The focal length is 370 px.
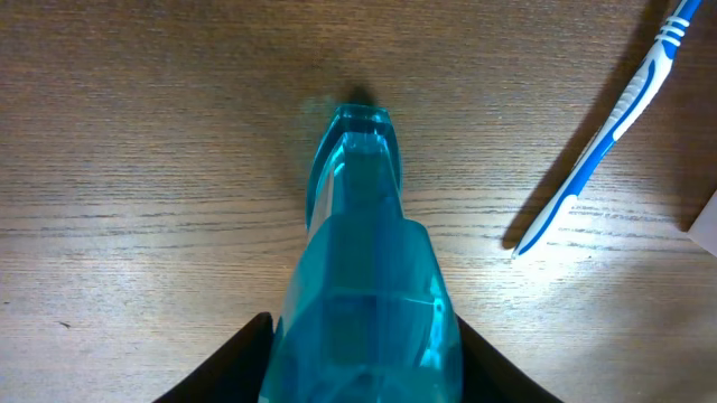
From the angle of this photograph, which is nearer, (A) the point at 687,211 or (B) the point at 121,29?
(B) the point at 121,29

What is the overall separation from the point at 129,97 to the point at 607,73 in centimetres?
21.6

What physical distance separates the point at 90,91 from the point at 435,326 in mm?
179

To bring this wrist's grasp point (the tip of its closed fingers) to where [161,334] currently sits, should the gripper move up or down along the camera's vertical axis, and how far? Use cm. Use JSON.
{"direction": "down", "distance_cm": 5.1}

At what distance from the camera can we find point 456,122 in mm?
172

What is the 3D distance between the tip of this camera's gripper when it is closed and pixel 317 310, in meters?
0.035

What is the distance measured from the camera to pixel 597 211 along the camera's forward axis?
0.197 meters

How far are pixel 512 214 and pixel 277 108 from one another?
0.134m

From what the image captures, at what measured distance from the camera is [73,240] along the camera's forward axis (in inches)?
7.78

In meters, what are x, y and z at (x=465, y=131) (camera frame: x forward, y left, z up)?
(0.174, -0.051, 0.034)

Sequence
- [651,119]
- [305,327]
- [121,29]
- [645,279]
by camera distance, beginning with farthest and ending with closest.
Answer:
[645,279] → [651,119] → [121,29] → [305,327]

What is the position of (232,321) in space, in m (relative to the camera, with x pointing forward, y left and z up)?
(0.229, 0.080, -0.075)

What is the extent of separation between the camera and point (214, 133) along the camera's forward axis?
17.2 cm

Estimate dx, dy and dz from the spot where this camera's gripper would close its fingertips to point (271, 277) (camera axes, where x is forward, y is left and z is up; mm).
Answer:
(117, 50, -10)

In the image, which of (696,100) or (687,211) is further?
(687,211)

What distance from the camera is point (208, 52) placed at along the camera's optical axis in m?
0.155

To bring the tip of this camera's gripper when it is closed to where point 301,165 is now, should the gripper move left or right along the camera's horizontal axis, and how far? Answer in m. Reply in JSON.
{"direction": "left", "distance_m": 0.028}

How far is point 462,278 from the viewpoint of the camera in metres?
0.217

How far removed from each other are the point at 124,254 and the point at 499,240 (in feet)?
0.691

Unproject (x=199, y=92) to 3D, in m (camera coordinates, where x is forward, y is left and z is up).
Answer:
(0.162, 0.072, 0.049)

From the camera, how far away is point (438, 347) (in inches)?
2.63

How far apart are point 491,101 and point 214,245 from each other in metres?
0.162

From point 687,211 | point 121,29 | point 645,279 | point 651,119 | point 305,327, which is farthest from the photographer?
point 645,279

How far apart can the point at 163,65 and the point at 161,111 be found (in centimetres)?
2.1

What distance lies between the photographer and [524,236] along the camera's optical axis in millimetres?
199

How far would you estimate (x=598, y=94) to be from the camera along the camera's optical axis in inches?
6.58

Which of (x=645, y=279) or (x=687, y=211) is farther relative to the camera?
(x=645, y=279)
